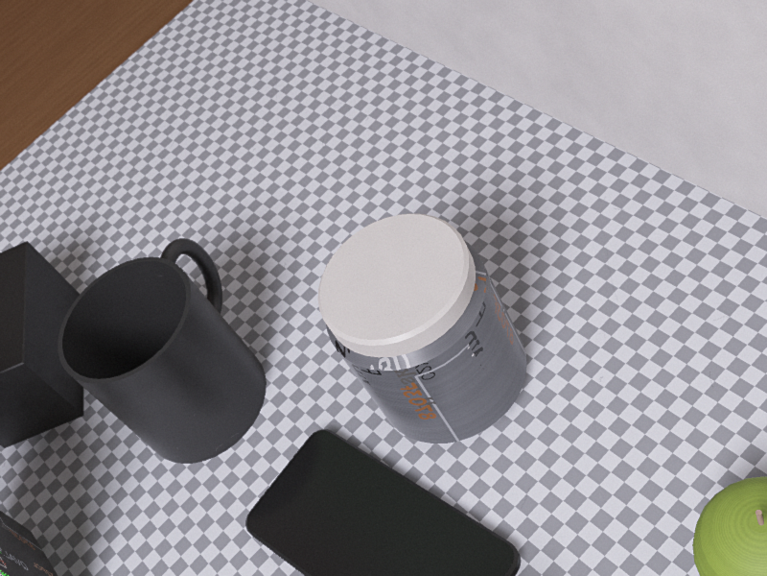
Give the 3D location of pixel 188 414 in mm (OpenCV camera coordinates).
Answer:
(-112, 72, 632)

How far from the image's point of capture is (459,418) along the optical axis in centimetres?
58.6

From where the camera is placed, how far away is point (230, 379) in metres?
0.645

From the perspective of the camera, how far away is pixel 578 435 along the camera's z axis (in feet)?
1.921

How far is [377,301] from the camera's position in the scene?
55.1 centimetres

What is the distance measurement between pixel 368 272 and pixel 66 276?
1.108ft

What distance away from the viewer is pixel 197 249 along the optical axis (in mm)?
683

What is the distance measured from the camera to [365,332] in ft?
1.780

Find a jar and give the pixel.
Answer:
(423, 327)

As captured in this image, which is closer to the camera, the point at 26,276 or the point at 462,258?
the point at 462,258

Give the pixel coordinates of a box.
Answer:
(34, 348)

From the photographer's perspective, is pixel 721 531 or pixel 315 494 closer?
pixel 721 531

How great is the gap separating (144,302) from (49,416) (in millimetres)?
111

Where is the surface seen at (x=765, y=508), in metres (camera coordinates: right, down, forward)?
(0.161, 0.093, 0.467)

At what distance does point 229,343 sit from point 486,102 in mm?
253

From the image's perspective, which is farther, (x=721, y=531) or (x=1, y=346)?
(x=1, y=346)

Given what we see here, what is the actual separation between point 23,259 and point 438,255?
1.058 feet

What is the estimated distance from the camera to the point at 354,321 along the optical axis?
1.803 ft

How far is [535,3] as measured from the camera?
0.635 meters
